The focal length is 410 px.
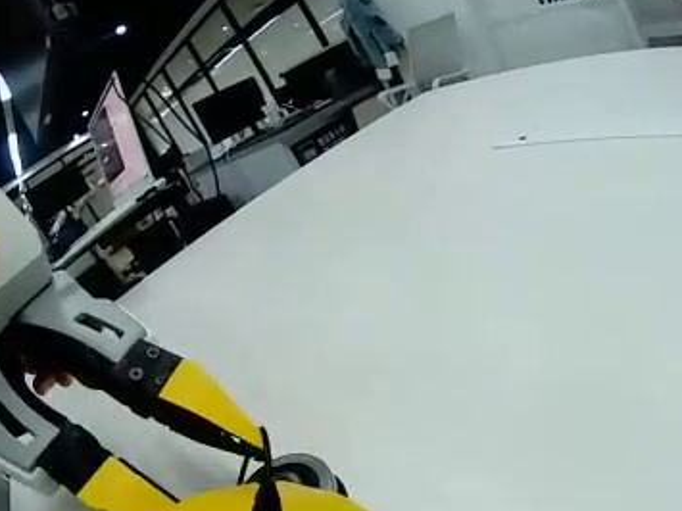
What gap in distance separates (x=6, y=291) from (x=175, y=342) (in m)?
0.22

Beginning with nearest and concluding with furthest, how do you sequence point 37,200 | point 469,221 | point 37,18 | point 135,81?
point 469,221
point 37,18
point 37,200
point 135,81

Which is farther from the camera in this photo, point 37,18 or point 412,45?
point 412,45

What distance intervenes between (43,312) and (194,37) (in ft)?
16.14

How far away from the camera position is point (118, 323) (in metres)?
0.15

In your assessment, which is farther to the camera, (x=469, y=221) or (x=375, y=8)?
(x=375, y=8)

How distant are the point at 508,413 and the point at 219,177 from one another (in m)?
2.60

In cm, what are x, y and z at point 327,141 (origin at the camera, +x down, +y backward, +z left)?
(-65.2, -226.7, 5.9)

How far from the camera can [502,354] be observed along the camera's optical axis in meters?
0.18

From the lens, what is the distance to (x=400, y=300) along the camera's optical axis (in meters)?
0.25

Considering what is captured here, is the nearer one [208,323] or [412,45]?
[208,323]

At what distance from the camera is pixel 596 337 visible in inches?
6.11

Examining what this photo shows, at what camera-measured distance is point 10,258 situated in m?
0.13

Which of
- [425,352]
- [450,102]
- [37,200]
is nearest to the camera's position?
[425,352]

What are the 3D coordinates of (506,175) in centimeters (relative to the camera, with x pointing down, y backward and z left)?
(-7.5, -35.3, -15.6)

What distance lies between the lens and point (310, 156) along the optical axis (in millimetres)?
2234

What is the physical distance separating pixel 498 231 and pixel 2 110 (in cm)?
447.6

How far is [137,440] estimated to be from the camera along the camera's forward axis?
0.731ft

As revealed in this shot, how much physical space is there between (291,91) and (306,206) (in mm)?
2608

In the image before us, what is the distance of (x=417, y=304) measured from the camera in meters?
0.24

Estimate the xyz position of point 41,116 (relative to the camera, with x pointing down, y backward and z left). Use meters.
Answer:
(-0.339, -0.692, 0.646)

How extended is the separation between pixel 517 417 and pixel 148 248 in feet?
11.70

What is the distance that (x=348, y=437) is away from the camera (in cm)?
16.9
